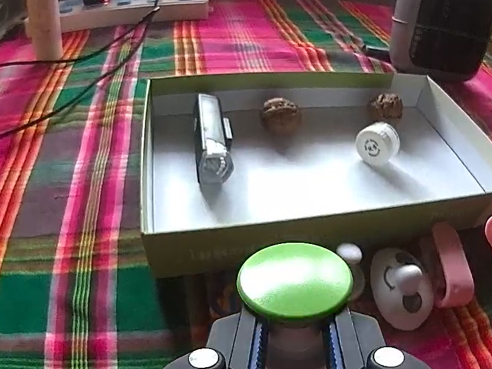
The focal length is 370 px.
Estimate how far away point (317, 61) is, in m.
0.378
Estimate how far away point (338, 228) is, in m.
0.183
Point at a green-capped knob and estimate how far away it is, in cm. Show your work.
Location: (288, 282)
Edge pixels: (237, 282), (352, 282)
Apparent size = 352 - 237 = 115 px
True size ≈ 3.3 cm
Depth = focal length * true size / apparent size = 370 * 3.3 / 115 = 10.6 cm
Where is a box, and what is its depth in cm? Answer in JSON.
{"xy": [305, 187], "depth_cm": 23.8}
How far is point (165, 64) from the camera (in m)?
0.336
